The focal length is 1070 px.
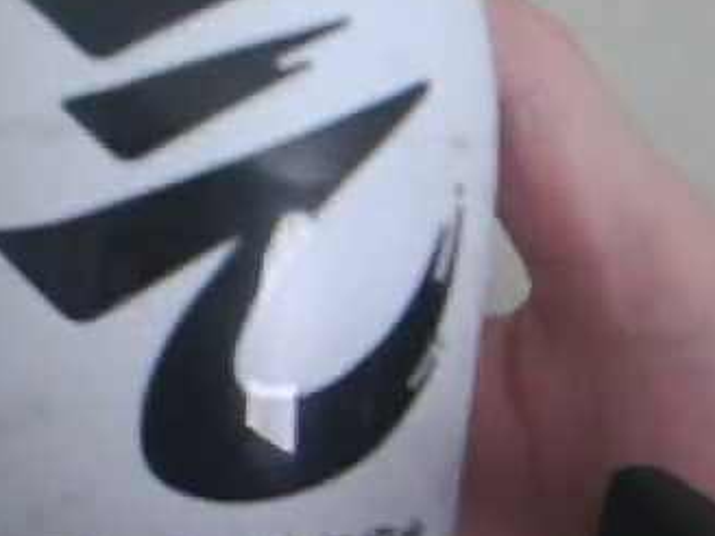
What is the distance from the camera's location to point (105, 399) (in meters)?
0.085

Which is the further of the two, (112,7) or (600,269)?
(600,269)

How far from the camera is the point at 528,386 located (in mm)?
141

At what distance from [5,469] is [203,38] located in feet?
0.127

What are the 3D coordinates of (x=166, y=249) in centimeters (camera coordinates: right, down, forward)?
(-1.5, -0.1, 8.3)

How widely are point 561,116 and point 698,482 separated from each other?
1.68 inches

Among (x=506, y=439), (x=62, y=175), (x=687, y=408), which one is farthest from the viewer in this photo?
(x=506, y=439)

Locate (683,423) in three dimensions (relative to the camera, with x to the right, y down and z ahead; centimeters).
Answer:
(3.5, 1.7, 12.3)

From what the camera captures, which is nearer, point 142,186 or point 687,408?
point 142,186

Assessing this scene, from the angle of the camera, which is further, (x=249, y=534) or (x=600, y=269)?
(x=600, y=269)

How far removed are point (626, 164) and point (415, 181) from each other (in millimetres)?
44

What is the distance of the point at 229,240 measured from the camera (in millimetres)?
84

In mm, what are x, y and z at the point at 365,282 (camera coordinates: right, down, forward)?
(1, 1, 90)

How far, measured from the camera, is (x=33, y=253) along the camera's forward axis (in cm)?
8.3

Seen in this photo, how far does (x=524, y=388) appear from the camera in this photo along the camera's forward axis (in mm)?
141

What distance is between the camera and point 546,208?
0.129 meters

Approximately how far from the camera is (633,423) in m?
0.127

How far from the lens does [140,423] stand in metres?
0.085

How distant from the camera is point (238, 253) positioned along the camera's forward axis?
0.084 meters

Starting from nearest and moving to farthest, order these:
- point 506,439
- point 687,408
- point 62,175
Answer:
point 62,175
point 687,408
point 506,439

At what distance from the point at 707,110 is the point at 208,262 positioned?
0.725ft

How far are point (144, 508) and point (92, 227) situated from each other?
23 mm

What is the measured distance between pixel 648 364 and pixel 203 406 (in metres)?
0.060
